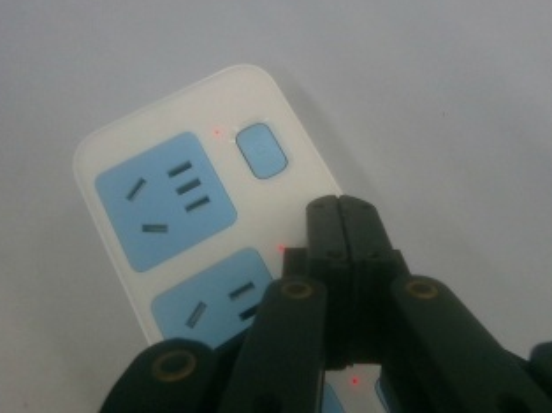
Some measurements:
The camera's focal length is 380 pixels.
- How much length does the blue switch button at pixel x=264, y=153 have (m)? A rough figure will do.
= 0.02
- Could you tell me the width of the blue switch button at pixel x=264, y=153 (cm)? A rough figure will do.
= 1
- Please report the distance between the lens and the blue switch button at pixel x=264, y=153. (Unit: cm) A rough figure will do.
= 12
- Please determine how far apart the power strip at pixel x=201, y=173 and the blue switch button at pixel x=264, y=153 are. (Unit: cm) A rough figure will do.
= 2
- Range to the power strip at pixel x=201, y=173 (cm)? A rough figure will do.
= 12
